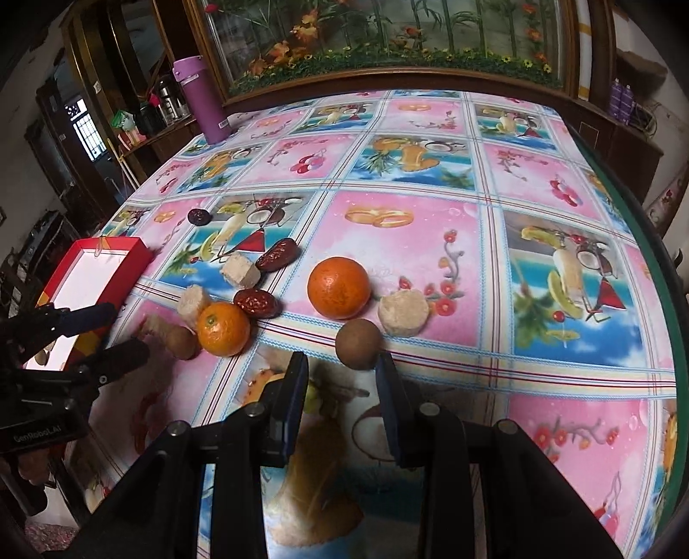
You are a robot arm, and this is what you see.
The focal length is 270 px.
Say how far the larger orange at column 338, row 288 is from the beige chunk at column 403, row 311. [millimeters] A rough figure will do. 35 mm
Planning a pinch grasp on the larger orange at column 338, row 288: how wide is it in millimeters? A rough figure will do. 34 mm
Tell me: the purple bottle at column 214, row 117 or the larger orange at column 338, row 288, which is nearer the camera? the larger orange
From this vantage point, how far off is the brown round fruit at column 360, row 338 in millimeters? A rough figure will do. 122 mm
